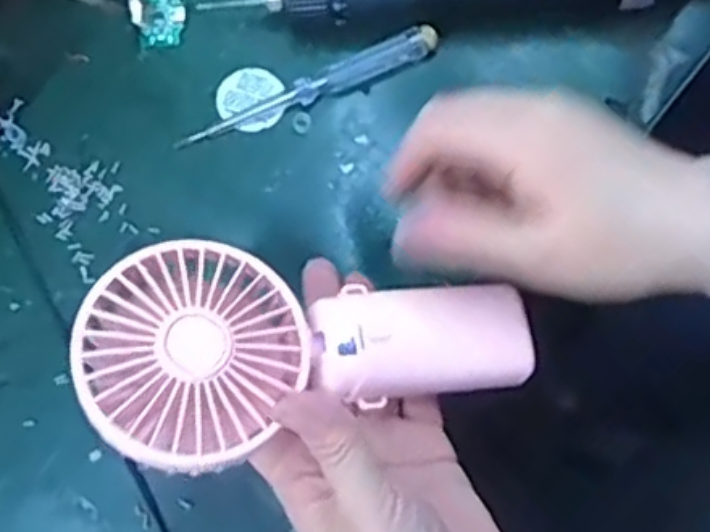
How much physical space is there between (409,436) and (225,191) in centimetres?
16.0

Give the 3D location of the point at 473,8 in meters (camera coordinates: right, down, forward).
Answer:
(0.060, -0.130, 0.465)

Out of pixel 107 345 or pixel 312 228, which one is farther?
pixel 312 228

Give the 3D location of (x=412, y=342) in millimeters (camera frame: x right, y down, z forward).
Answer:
(23, 31, 376)

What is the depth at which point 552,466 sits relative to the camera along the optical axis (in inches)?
19.33

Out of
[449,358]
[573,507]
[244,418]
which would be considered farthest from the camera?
[573,507]

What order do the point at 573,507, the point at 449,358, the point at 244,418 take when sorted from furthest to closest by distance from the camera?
the point at 573,507 > the point at 449,358 > the point at 244,418

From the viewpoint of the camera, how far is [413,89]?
1.534ft

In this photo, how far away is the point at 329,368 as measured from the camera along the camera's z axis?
1.193ft

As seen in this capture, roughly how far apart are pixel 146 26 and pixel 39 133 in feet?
0.251

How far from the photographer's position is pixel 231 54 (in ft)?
1.561

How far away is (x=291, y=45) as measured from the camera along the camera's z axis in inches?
18.78

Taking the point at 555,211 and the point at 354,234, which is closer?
the point at 555,211

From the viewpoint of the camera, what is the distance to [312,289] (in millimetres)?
397

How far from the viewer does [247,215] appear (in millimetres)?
462

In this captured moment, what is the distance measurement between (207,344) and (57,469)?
13.6 centimetres

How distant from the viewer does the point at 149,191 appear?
1.512 feet

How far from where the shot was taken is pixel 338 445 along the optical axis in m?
0.334

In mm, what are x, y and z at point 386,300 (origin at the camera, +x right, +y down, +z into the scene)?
(13, 14, 384)

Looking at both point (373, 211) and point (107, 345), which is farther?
point (373, 211)

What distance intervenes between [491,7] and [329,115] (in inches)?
3.85

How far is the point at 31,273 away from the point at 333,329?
0.563 ft
